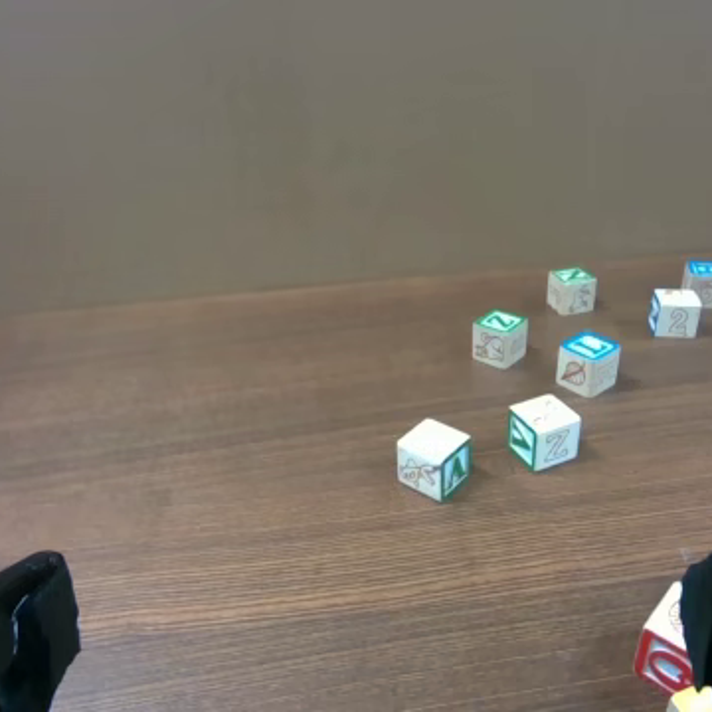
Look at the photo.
(1) From this photo, how wide is the airplane cube near (590, 355)? (in centimetres)
Solution: 4 centimeters
(2) Need depth of the airplane cube near (590, 355) from the camera. (in centimetres)
Solution: 43 centimeters
